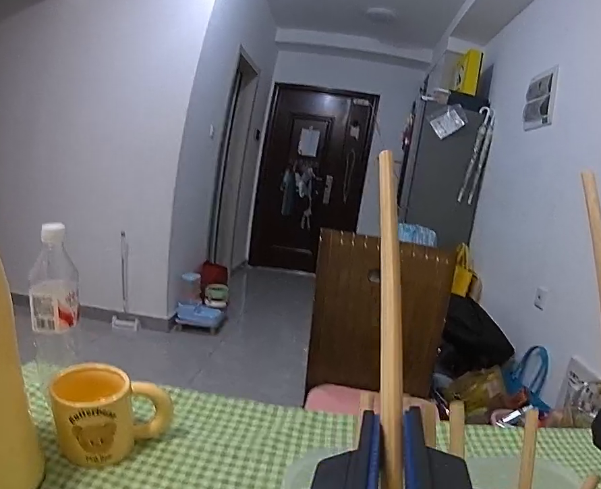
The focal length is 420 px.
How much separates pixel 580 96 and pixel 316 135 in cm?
330.0

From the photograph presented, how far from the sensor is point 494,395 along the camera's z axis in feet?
4.315

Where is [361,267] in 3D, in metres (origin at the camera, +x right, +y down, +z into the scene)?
(0.170, 0.065, 1.158)

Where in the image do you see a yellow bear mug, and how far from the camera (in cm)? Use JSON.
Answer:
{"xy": [100, 415], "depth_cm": 35.9}

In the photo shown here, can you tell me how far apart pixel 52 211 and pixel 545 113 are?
10.278 feet

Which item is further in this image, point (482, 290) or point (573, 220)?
point (482, 290)

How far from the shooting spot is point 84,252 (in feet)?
8.552

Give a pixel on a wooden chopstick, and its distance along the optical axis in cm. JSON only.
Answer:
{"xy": [388, 296], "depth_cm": 13.7}

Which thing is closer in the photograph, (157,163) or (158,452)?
(158,452)

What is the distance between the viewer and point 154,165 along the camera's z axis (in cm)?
250.4

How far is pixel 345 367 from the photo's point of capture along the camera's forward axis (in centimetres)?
114.9

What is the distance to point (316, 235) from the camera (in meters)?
4.692

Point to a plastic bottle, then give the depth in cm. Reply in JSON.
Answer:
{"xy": [52, 288], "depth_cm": 43.3}

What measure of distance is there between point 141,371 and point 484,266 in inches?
84.29

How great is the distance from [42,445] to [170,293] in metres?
2.384

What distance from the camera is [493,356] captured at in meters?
1.654

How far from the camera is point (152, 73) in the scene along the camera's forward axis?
2.431 metres

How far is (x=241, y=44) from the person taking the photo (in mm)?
3152

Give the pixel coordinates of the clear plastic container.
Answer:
(303, 475)

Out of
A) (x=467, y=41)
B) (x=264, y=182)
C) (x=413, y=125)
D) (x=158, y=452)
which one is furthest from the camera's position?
(x=264, y=182)

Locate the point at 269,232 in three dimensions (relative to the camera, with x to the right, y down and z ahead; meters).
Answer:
(-0.356, -0.139, 4.745)
